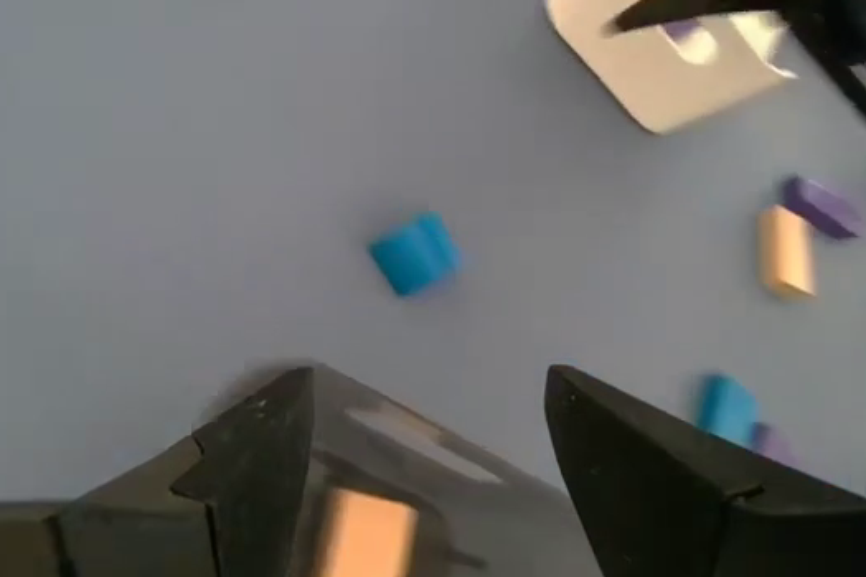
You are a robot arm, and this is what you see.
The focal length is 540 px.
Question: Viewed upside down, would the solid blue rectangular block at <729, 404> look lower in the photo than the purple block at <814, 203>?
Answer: no

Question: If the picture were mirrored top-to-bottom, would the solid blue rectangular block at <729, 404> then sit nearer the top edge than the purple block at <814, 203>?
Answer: yes

